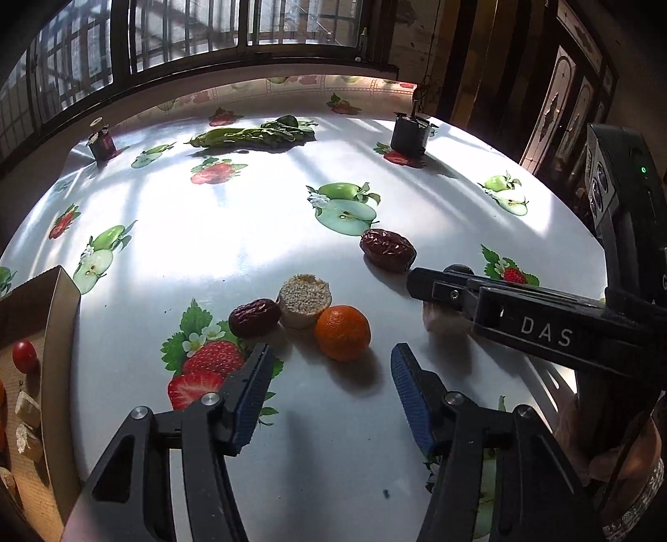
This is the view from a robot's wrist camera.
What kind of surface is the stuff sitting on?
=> white table with a fruit-print cover
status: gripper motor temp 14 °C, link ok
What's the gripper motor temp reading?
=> The gripper motor is at 14 °C.
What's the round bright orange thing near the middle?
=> a small orange or mandarin
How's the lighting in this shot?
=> Strong window light from behind leaves bright glare patches and shadows on the table, with a dark room around it.
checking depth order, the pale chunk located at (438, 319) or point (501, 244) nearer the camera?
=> The pale chunk located at (438, 319).
